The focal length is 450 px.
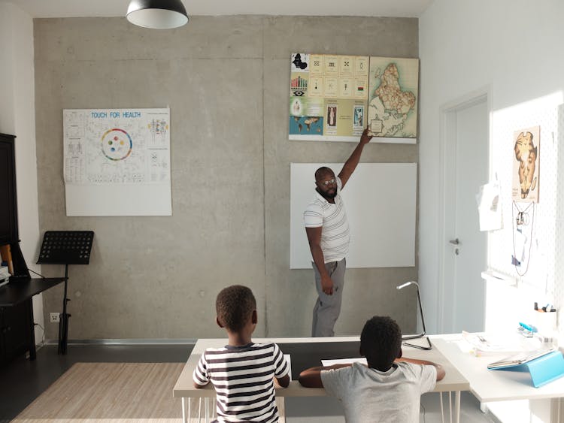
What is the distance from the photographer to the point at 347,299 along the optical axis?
4.40 m

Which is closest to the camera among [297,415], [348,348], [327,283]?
[348,348]

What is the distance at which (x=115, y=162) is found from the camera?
4.25 metres

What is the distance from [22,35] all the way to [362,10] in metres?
3.07

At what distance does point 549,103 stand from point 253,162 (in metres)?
2.55

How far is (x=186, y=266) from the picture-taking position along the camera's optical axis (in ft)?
14.3

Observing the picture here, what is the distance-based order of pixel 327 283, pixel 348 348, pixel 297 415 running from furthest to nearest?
1. pixel 327 283
2. pixel 297 415
3. pixel 348 348

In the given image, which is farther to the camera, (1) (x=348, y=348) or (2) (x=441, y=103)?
(2) (x=441, y=103)

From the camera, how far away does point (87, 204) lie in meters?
4.29

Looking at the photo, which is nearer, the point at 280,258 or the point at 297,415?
the point at 297,415

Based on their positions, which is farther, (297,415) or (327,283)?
(327,283)

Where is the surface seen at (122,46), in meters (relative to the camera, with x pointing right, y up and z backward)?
(-1.48, 1.53, -4.21)

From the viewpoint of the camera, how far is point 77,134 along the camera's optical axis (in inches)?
167

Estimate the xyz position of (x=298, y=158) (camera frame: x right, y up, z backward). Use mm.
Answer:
(152, 495, -4270)

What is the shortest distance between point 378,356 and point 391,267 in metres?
2.82

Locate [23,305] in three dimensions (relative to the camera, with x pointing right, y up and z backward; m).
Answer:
(-2.22, -0.81, -3.91)

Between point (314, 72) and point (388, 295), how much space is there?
2.24 m

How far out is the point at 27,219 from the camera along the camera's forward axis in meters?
4.15

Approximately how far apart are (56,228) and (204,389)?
3117 mm

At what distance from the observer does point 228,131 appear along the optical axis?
168 inches

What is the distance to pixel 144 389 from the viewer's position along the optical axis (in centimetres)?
342

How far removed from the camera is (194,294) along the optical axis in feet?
14.3

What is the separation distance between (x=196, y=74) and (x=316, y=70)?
3.67 feet
